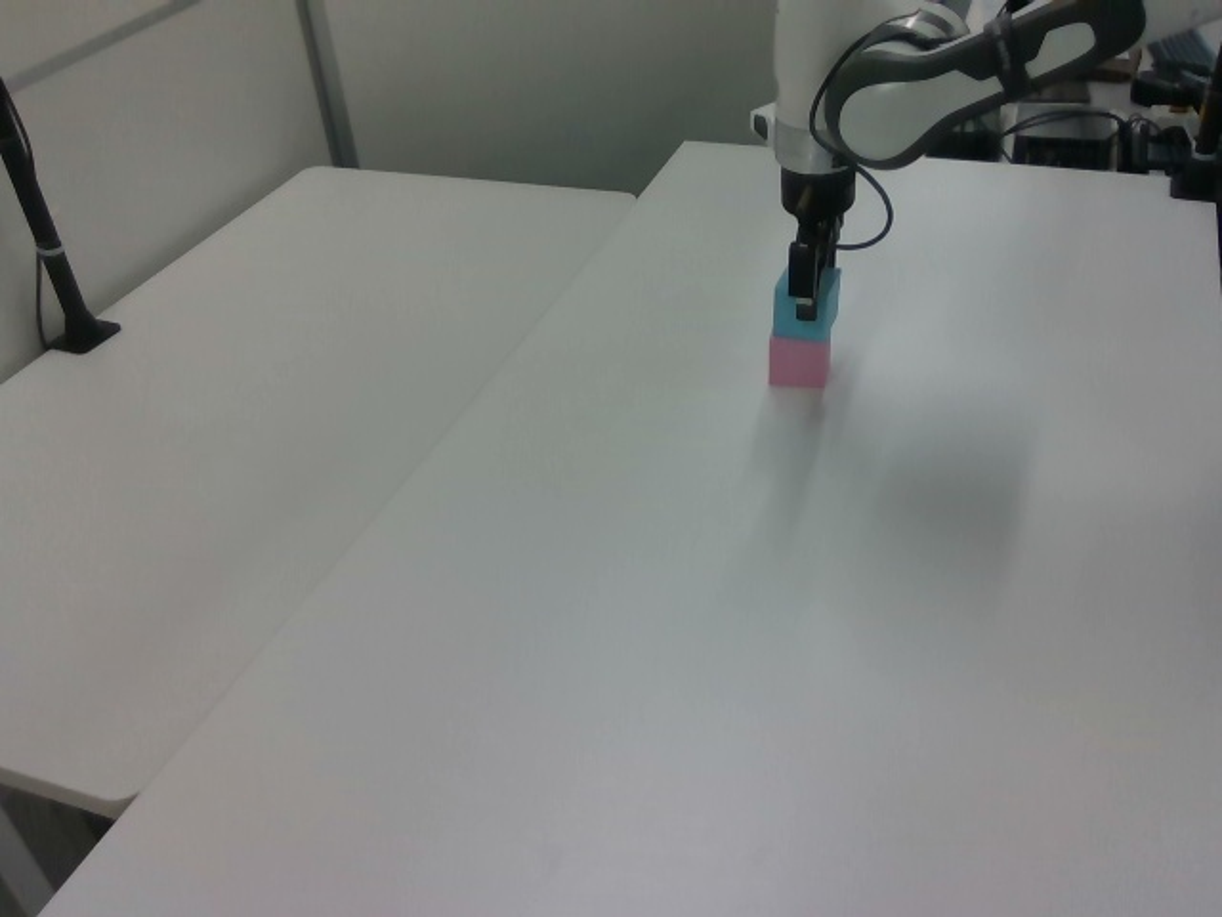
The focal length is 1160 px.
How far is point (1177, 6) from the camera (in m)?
0.89
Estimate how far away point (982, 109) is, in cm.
95.7
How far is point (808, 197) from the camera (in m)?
1.17
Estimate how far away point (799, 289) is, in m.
1.20
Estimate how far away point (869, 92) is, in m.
0.97
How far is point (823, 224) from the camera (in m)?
1.19
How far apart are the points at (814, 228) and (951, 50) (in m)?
0.27
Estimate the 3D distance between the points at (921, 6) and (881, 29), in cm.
4.3
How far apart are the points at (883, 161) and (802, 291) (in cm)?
21.2
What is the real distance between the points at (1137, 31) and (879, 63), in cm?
19.6
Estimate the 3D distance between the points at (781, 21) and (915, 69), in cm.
16.2
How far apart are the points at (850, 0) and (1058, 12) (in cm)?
19.9
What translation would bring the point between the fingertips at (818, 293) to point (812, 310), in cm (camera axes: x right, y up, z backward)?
-1.5, -2.5, 5.0
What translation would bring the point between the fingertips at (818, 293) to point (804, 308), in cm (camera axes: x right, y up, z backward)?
-2.3, -2.3, 4.9
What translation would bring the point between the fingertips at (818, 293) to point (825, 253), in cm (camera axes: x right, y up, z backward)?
-0.6, 3.1, 7.6
